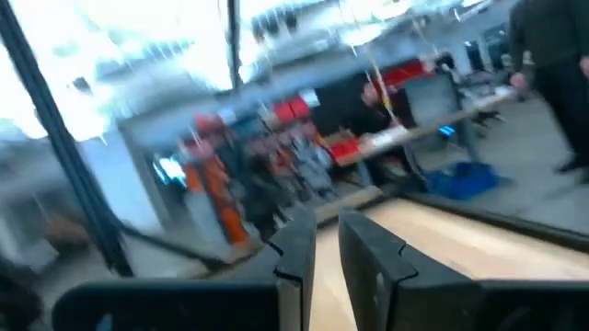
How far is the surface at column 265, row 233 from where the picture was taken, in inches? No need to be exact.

Approx. 30 inches.

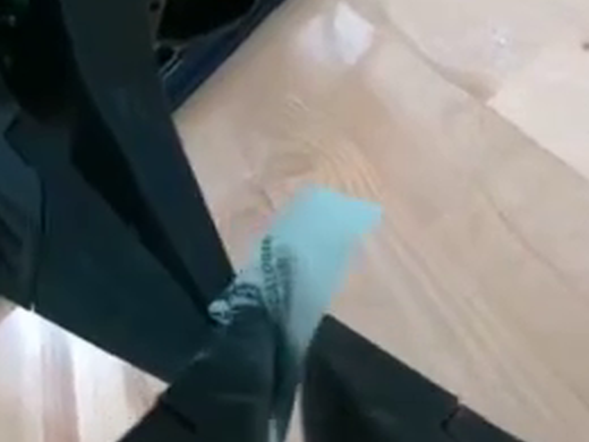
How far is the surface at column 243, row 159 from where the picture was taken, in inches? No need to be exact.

Approx. 15 inches.

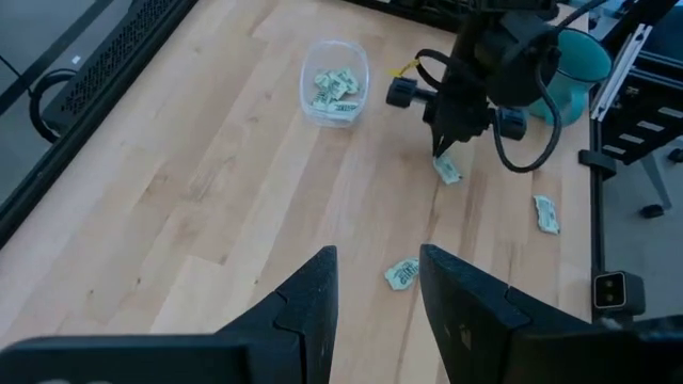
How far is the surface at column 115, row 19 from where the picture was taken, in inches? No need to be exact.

Approx. 66 inches.

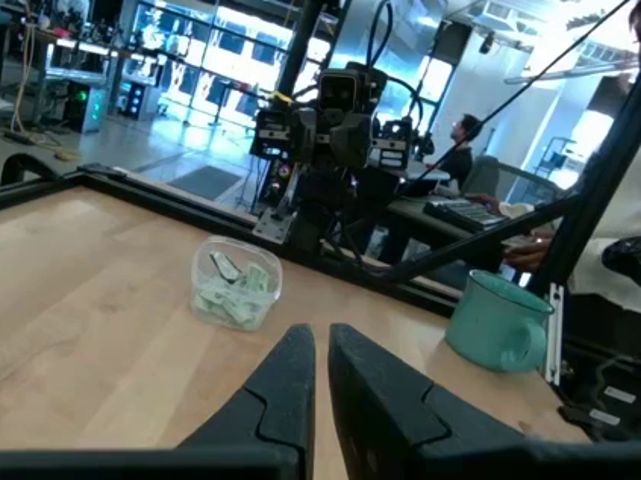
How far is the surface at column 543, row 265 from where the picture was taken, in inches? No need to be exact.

Approx. 30 inches.

